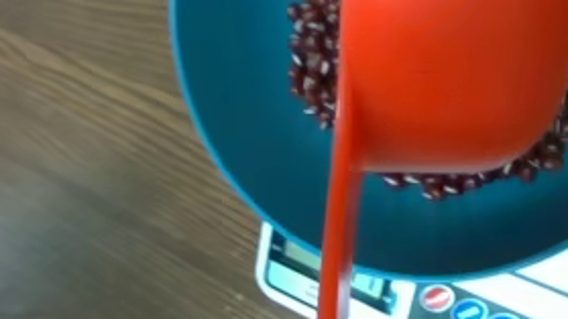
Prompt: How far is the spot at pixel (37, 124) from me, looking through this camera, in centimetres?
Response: around 42.6 centimetres

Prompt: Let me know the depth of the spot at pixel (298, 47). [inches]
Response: around 9.9 inches

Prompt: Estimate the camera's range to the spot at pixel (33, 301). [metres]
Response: around 0.440 metres

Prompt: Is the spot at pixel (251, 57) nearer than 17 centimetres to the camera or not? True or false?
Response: false

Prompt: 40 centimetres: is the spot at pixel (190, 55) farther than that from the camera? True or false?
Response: false

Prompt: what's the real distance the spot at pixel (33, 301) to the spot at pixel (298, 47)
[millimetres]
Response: around 283 millimetres

